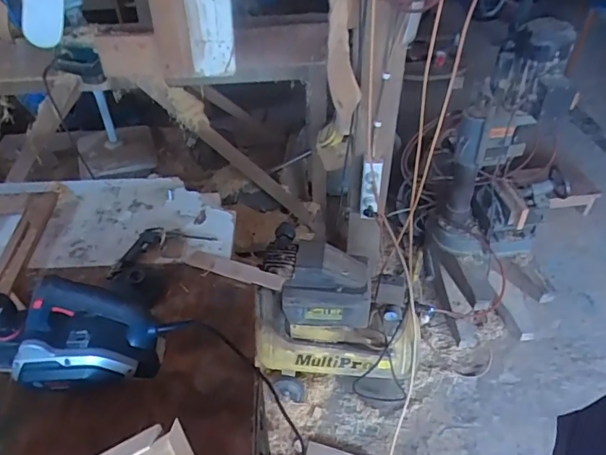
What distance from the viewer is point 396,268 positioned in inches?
76.83

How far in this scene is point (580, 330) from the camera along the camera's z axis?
1714mm

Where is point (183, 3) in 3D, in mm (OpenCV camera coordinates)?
(-254, -475, 1020)

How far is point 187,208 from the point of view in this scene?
3.378 feet

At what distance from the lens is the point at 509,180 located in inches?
64.65

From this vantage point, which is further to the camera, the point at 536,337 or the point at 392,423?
the point at 536,337

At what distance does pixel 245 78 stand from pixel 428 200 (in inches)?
31.51

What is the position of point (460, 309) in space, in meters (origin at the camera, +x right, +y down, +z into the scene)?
(0.550, 0.289, 1.731)

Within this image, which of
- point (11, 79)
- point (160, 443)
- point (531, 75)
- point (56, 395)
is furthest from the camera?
point (11, 79)

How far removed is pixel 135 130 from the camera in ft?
7.975

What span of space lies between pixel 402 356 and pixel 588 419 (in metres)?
1.062

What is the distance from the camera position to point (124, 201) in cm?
104.1

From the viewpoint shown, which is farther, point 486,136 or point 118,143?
point 118,143

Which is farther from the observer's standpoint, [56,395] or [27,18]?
[27,18]

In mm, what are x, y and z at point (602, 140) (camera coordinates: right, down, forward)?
(1496, -434, 2503)

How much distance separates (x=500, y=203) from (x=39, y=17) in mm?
1349

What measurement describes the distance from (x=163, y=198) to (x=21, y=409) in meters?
0.502

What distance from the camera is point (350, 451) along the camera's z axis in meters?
1.461

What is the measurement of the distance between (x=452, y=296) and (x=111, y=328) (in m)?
1.307

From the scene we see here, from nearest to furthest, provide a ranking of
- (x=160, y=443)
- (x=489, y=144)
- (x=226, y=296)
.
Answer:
(x=160, y=443) → (x=226, y=296) → (x=489, y=144)

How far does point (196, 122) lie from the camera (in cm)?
161.7

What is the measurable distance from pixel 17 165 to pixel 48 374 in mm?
1295

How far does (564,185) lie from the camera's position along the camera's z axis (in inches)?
60.64
